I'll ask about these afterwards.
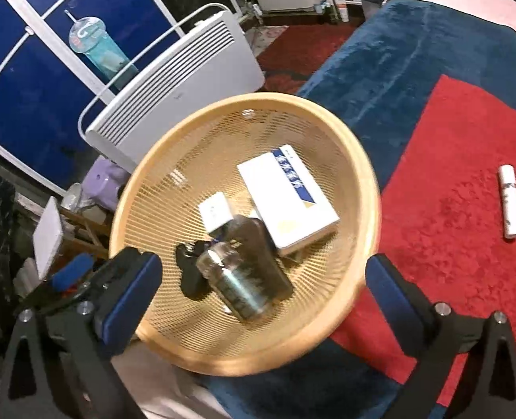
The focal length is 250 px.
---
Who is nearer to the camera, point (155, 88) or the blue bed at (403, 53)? blue bed at (403, 53)
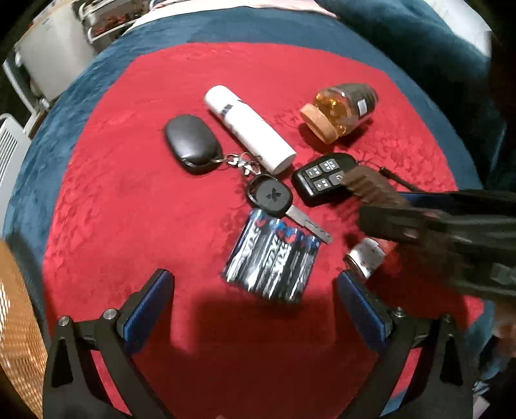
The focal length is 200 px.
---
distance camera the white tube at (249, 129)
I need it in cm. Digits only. 13.3
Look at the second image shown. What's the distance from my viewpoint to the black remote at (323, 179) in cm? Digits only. 13.4
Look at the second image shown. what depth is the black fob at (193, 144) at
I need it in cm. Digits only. 13.1
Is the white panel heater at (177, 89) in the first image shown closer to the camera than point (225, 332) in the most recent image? No
